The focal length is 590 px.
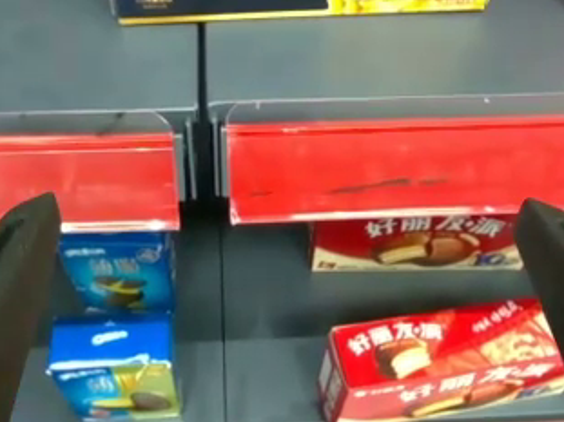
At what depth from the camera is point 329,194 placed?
22.9cm

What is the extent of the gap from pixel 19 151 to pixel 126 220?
4.6 cm

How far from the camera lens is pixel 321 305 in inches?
24.24

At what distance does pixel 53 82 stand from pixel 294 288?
432mm

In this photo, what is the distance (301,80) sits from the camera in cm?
23.0

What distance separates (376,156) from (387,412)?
1.179 ft

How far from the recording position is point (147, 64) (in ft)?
0.769

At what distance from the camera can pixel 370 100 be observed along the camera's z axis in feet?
0.737

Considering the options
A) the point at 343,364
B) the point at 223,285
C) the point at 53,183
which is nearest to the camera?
the point at 53,183

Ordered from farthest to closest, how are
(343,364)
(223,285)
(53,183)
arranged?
(223,285), (343,364), (53,183)

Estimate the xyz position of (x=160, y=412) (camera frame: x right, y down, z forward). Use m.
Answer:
(-0.108, 0.179, 0.513)

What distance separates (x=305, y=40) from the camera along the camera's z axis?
0.245m

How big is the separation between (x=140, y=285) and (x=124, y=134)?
0.353 metres

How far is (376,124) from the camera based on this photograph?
0.726 feet

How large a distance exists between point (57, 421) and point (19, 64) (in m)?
0.389

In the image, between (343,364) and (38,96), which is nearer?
(38,96)

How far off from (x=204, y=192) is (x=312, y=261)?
1.333ft

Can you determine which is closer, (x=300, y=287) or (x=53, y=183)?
(x=53, y=183)

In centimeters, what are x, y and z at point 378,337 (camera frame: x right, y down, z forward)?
(7.8, 10.5, 48.8)

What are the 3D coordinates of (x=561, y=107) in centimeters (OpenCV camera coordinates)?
(10.5, -3.9, 23.1)

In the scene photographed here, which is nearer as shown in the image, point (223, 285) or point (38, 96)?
point (38, 96)

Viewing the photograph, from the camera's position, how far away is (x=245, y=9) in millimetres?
249

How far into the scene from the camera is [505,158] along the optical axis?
23.0 centimetres
